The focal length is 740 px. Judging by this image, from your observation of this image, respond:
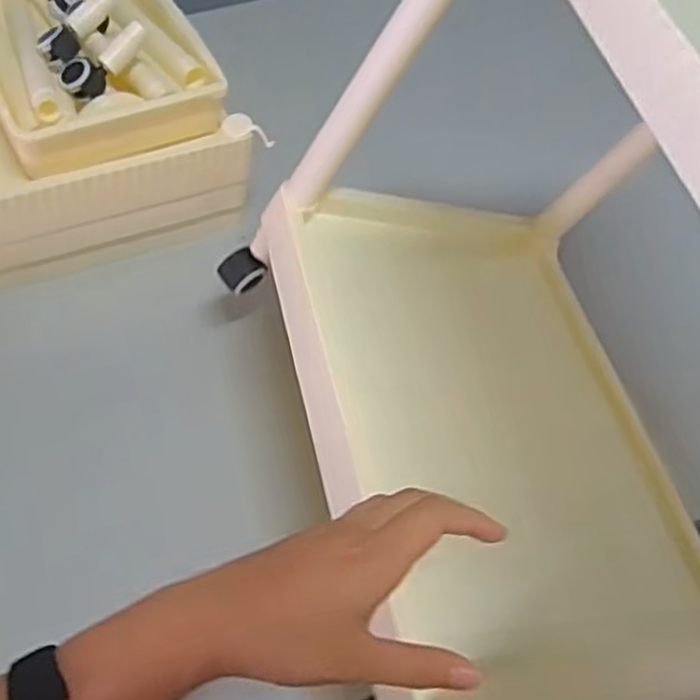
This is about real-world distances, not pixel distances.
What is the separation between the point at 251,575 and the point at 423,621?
249 millimetres

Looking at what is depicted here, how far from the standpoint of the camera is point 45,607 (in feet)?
2.53

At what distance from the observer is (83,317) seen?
2.714 ft

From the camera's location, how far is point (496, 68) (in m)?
0.88

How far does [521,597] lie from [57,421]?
0.52m

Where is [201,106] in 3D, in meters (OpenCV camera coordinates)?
(-0.164, -0.264, 0.780)

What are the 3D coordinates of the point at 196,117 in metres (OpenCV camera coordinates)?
(-0.172, -0.254, 0.787)

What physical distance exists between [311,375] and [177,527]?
0.37 meters

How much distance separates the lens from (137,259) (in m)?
0.83

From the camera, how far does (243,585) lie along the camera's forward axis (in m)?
0.34

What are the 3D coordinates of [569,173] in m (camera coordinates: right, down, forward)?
(0.236, -0.202, 0.908)

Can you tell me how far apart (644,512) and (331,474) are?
0.30 m

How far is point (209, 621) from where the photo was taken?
0.33 meters

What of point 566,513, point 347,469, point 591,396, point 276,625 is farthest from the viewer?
point 591,396

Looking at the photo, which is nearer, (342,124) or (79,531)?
(342,124)

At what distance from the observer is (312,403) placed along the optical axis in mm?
598

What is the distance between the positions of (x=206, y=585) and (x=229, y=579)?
0.01m

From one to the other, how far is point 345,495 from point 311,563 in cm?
20.2

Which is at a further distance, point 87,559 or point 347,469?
point 87,559

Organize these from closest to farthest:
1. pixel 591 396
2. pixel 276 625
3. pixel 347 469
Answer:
pixel 276 625, pixel 347 469, pixel 591 396

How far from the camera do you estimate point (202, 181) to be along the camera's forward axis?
795 mm

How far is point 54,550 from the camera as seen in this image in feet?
2.61

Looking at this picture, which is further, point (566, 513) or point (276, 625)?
point (566, 513)
